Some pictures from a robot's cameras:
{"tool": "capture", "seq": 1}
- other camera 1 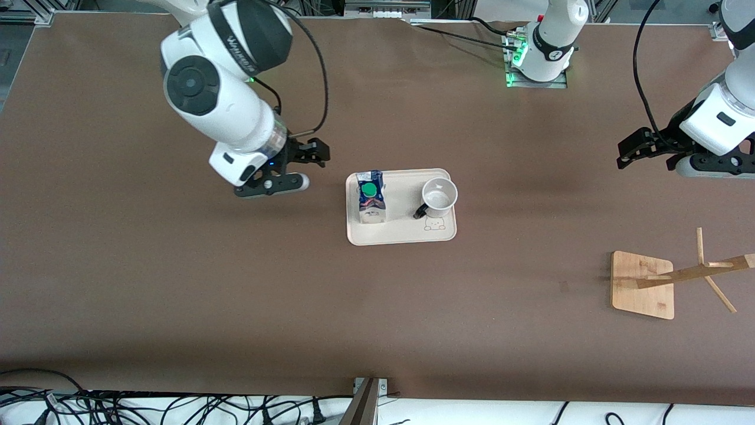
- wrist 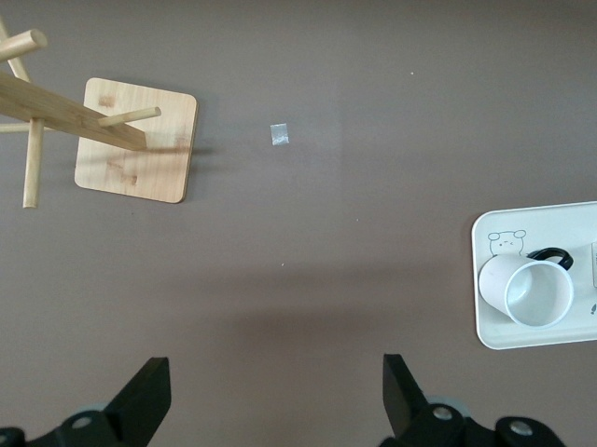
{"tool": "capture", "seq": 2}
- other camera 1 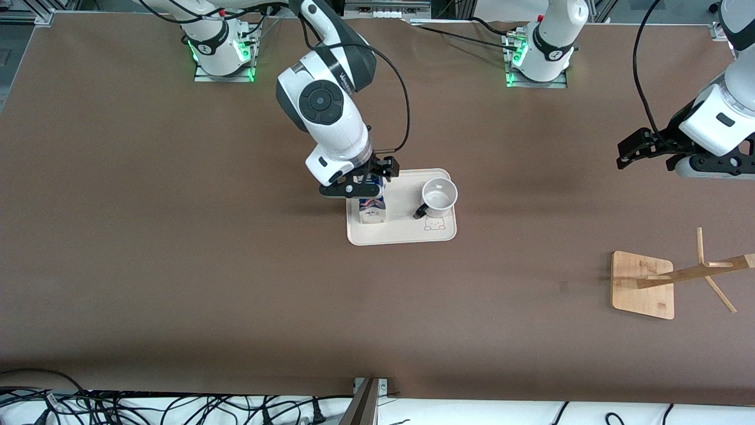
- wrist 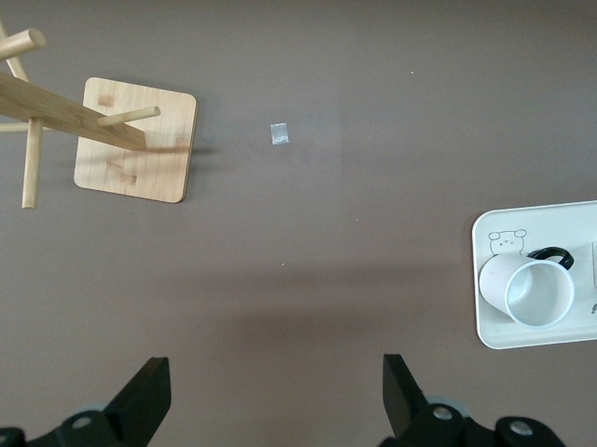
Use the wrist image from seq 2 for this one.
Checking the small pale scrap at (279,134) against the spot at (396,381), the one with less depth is the spot at (396,381).
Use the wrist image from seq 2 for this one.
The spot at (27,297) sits 21 inches from the camera.
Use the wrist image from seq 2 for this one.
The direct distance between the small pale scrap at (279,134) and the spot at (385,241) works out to 9 inches.
